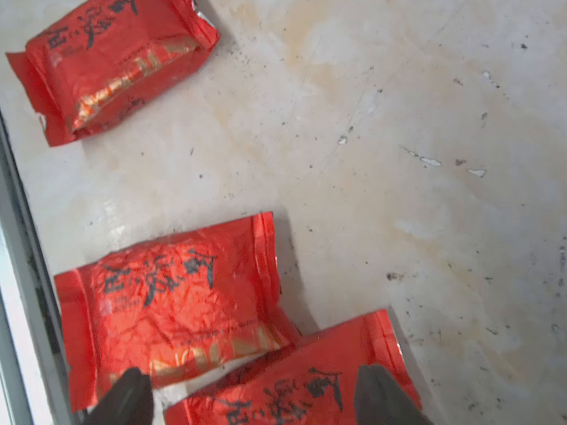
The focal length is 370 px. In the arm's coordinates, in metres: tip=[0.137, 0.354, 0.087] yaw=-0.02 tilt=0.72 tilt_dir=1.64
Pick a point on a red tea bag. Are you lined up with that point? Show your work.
Red tea bag: at (173, 307)
Where the gripper would land if lowered straight down: (270, 332)
Gap right in the picture ≈ -0.039 m
Gap up in the picture ≈ 0.009 m
Picture right, in the arm's axes = (cos(yaw), sin(yaw)) = (cos(-0.02), sin(-0.02)) = (1.000, -0.020)
Picture up, in the arm's axes = (-sin(yaw), cos(yaw)) = (0.020, 1.000)
Move = gap right × picture right + gap up × picture up = -0.039 × (1.000, -0.020) + 0.009 × (0.020, 1.000) = (-0.039, 0.010) m
Goal = tip + move = (0.137, 0.354) + (-0.039, 0.010) = (0.098, 0.364) m
Distance to move = √((-0.039)² + 0.010²) = 0.040 m
Lined up (within 0.02 m)? 0.040 ≥ 0.02, so no
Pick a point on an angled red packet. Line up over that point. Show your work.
Angled red packet: at (136, 39)
Where the gripper would land if lowered straight down: (270, 332)
Gap right in the picture ≈ -0.062 m
Gap up in the picture ≈ 0.122 m
Picture right, in the arm's axes = (cos(yaw), sin(yaw)) = (cos(-0.02), sin(-0.02)) = (1.000, -0.020)
Picture up, in the arm's axes = (-sin(yaw), cos(yaw)) = (0.020, 1.000)
Move = gap right × picture right + gap up × picture up = -0.062 × (1.000, -0.020) + 0.122 × (0.020, 1.000) = (-0.060, 0.123) m
Goal = tip + move = (0.137, 0.354) + (-0.060, 0.123) = (0.077, 0.477) m
Distance to move = √((-0.060)² + 0.123²) = 0.137 m
Lined up before the move (within 0.02 m)? 0.137 ≥ 0.02, so no
